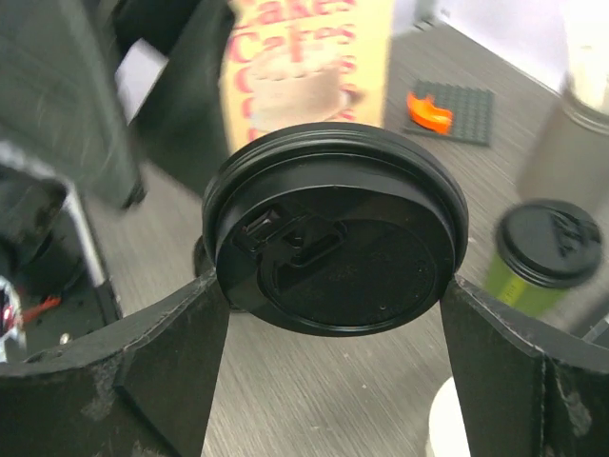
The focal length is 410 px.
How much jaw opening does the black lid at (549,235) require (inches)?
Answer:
3.3 inches.
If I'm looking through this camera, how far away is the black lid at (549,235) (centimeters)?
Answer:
34.9 centimeters.
